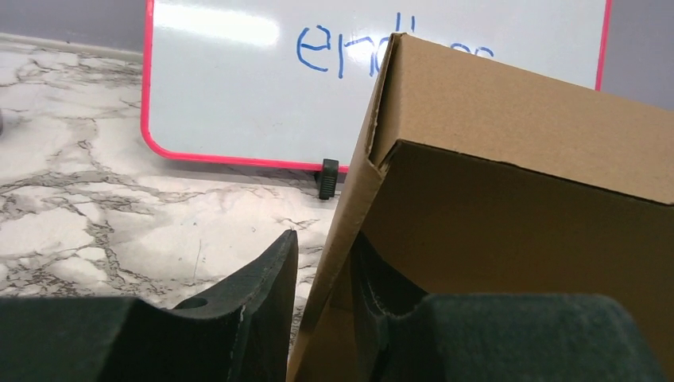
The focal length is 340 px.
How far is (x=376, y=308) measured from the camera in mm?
69

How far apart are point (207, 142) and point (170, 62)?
0.067 m

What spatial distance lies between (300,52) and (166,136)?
0.128m

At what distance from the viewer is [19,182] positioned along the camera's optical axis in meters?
0.252

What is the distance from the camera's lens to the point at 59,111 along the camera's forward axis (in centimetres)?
31.3

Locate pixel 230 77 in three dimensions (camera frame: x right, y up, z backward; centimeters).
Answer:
(-8.8, 9.4, -27.6)

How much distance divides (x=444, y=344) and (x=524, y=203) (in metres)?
0.138

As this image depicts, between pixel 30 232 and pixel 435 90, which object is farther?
pixel 30 232

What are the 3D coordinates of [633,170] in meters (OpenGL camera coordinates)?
(0.080, 0.007, -0.093)

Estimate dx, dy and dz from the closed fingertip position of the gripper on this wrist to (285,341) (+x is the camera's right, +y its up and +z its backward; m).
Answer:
(-0.010, -0.028, 0.038)

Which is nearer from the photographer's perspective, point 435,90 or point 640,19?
point 435,90

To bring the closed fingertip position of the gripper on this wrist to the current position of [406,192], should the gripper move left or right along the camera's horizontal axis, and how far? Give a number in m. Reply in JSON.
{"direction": "right", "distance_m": 0.037}

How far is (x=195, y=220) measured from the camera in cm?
26.1

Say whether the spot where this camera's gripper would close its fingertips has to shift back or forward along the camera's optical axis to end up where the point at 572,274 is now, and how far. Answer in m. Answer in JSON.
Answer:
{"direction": "forward", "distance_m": 0.020}

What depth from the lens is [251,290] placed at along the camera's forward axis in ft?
0.271

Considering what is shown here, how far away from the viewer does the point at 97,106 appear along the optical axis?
1.080 ft

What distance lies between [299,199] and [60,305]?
0.265m

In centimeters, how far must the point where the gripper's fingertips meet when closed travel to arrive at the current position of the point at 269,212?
14.2

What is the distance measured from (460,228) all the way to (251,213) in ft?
0.567

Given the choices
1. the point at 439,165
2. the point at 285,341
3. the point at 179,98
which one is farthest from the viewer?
the point at 179,98

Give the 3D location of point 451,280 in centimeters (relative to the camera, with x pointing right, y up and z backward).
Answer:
(5.7, -4.4, -17.5)

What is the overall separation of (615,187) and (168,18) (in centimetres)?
30.2

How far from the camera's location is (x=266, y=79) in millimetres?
282

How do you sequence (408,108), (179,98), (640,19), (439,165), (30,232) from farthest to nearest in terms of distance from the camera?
(640,19) > (179,98) > (30,232) > (439,165) > (408,108)

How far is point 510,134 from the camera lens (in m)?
0.091

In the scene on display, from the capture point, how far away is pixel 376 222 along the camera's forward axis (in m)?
0.161
